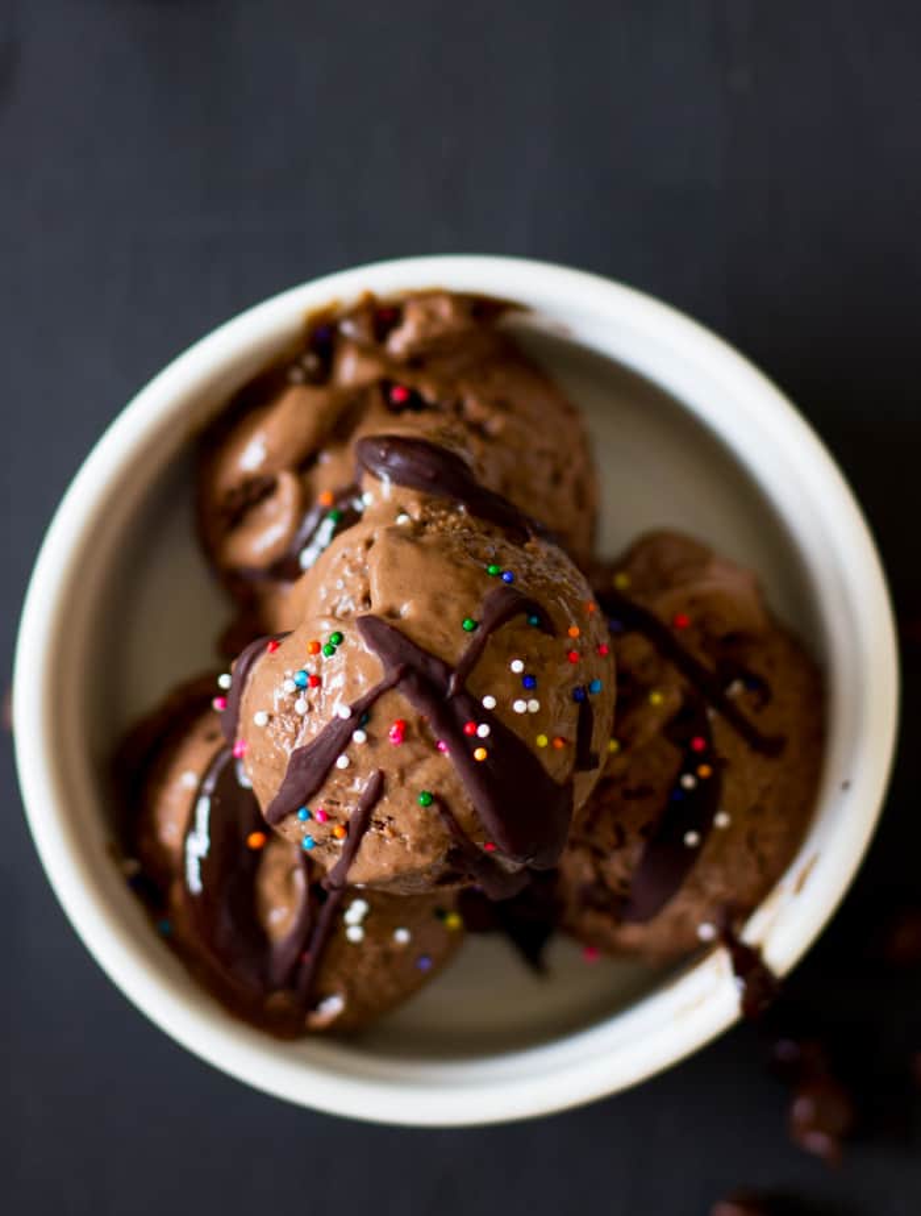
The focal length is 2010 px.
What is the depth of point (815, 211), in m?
0.31
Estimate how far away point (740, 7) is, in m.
0.32
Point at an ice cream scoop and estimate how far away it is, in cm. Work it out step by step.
Pixel: (429, 688)
Endpoints: (405, 890), (457, 456)
Apparent span = √((457 − 405)² + (890 − 456)²) = 437 px
Real span ≈ 5.3 cm
Depth = focal length × real span / apparent span = 2010 × 5.3 / 437 = 24.4 cm
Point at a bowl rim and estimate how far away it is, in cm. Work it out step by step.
Pixel: (592, 1045)
Endpoints: (375, 1117), (559, 269)
Apparent span = √((559 − 375)² + (1117 − 269)²) = 868 px
Real span ≈ 12.0 cm
Depth = focal length × real span / apparent span = 2010 × 12.0 / 868 = 27.8 cm
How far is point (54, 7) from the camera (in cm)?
31.6
